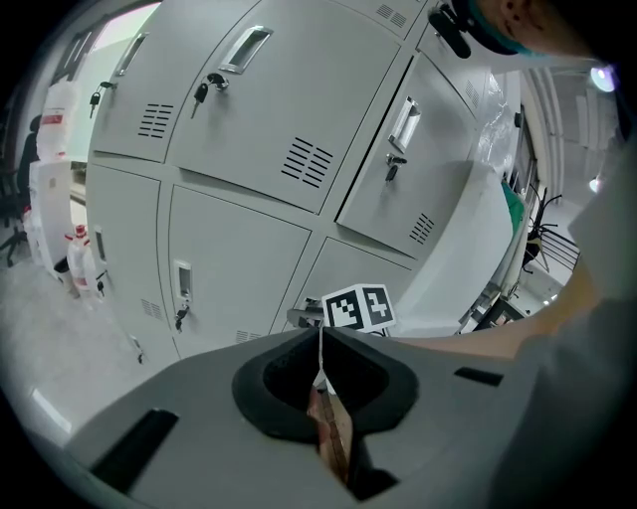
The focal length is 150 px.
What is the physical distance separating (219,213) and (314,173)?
0.172 meters

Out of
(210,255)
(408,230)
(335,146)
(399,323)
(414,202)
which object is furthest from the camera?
(399,323)

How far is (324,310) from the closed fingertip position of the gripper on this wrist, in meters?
0.109

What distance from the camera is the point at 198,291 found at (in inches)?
10.81

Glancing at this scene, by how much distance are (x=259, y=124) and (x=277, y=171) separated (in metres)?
0.078

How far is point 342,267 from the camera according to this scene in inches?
12.45

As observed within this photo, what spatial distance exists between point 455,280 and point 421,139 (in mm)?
408

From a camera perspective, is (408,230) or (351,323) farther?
(408,230)

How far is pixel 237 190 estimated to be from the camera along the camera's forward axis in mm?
214

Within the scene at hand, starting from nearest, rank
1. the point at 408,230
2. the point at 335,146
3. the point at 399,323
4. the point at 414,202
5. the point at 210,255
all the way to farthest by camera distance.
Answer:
the point at 335,146 < the point at 210,255 < the point at 414,202 < the point at 408,230 < the point at 399,323

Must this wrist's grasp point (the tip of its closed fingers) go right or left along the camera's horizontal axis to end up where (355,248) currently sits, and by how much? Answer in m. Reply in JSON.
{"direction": "right", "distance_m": 0.067}

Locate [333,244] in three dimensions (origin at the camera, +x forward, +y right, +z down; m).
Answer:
(0.289, 0.029, -0.020)

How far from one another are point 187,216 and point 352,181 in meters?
0.298

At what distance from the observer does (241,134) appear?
6.78 inches

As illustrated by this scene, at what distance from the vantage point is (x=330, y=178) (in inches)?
9.24

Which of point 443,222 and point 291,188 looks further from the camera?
point 443,222

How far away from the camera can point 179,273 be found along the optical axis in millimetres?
247

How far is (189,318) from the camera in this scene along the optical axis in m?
0.299

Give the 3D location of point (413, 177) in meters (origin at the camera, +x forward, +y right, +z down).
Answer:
(0.246, 0.184, -0.150)

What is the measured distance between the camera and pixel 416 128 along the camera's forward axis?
202 mm

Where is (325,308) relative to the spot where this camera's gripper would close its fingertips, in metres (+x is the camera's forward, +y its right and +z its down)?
(0.105, 0.002, 0.028)

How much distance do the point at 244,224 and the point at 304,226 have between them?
0.104 m

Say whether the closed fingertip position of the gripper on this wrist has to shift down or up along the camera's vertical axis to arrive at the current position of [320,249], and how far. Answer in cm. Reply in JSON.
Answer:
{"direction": "up", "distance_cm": 6.3}

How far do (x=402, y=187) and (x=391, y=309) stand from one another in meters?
0.221

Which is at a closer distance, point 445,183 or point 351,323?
point 351,323

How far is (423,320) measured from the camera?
1.356 feet

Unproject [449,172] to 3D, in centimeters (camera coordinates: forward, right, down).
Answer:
(26.0, 30.5, -19.2)
